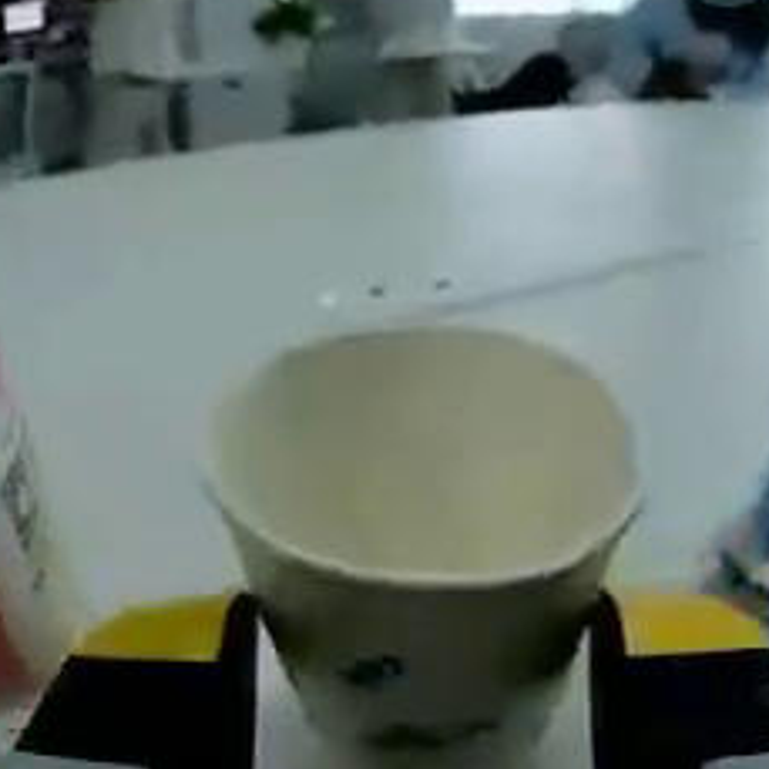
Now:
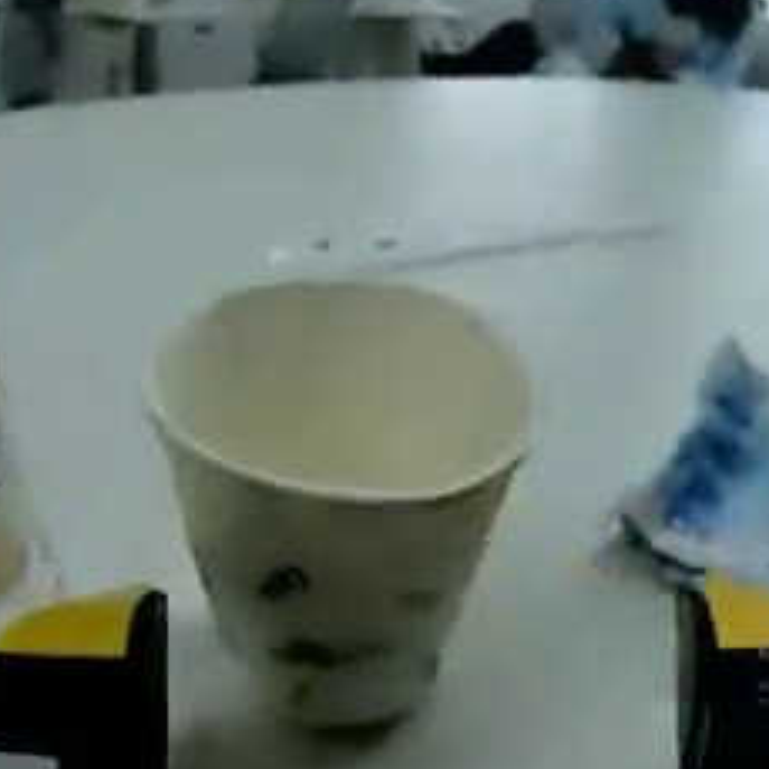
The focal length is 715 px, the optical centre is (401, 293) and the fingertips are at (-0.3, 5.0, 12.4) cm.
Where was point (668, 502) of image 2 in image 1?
[767, 534]
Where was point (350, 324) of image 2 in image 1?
[422, 372]
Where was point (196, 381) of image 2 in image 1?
[257, 447]
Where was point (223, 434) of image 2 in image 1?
[290, 508]
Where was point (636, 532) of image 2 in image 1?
[736, 568]
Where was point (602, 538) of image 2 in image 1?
[700, 579]
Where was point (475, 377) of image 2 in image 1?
[567, 419]
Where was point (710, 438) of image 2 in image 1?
out of view
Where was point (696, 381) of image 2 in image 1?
out of view
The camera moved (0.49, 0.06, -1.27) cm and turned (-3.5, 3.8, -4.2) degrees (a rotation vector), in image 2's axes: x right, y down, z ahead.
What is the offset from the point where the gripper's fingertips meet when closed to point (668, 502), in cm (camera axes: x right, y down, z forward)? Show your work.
Match in image 1: (767, 534)
Lens distortion: too large to triangulate
Depth by eye ≈ 18.7 cm
Right of the camera ≈ 7.6 cm
Down from the camera ≈ 5.9 cm
Offset = (right, down, depth) - fingertips = (7.6, 5.9, 18.7) - (-0.3, 5.0, 12.4) = (7.9, 0.9, 6.3) cm
Between the fingers? no
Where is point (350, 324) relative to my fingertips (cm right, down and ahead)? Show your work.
Match in image 1: (422, 372)
Lens distortion: small
With the camera's turn undone = (422, 372) rotated by (3.5, -3.8, 4.2) degrees = (370, 328)
Shift in x = 370 - 350 = 20 px
Pixels from centre = 370 - 401 = -31 px
Depth = (focal length × move right - pixels from centre × move ahead) / shift = (715 × 0.49 - (-31) × (-1.27)) / 20 = (350.35 - 39.37) / 20 = 310.98 / 20 = 15.5 cm
Right of the camera = (x - centre x) × depth / focal length = (350 - 401) × 15.5 / 715 = -1.1 cm
Down from the camera = (y - centre y) × depth / focal length = (324 - 293) × 15.5 / 715 = 0.7 cm
Offset = (right, down, depth) - fingertips = (-1.1, 0.7, 15.5) - (-0.3, 5.0, 12.4) = (-0.8, -4.3, 3.1) cm
Between the fingers? no
